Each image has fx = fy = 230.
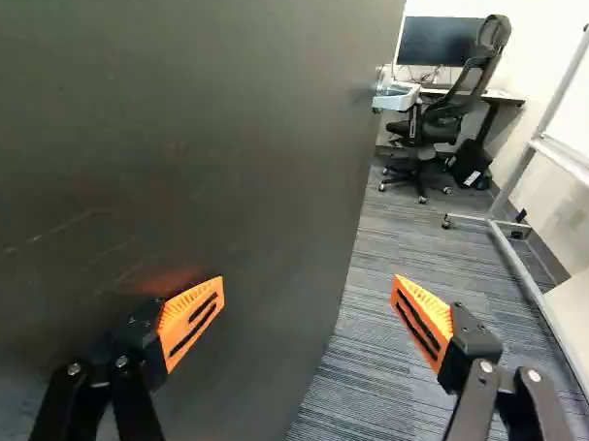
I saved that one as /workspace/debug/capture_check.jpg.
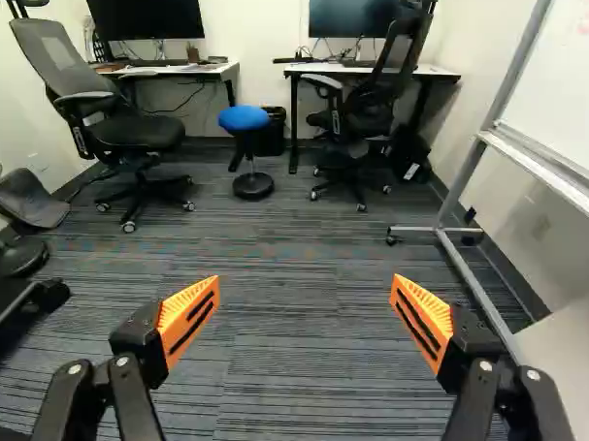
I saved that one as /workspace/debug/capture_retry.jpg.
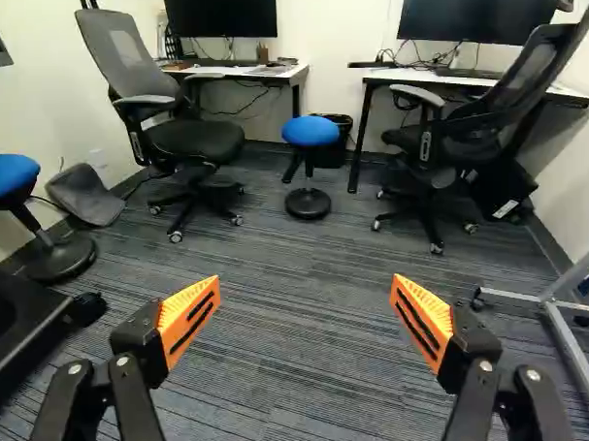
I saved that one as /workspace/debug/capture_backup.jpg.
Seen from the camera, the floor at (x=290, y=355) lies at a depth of 900 mm.
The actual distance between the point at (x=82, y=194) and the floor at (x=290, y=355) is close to 1584 mm.
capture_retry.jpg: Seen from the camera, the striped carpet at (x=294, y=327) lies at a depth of 995 mm.
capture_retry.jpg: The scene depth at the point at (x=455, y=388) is 108 mm.
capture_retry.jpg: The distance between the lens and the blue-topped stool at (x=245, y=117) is 1414 mm.
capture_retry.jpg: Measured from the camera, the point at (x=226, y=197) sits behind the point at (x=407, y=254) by 472 mm.
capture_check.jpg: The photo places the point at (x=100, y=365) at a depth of 104 mm.
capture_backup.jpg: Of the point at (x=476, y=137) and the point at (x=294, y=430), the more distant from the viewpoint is the point at (x=476, y=137).
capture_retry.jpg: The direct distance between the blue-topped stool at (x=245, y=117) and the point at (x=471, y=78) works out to 1493 mm.
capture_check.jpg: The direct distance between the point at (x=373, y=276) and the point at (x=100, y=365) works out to 1367 mm.
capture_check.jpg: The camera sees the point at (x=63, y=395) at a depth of 86 mm.
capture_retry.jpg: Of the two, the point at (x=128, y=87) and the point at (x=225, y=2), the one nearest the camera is the point at (x=128, y=87).
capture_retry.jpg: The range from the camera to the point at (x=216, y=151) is 2430 mm.
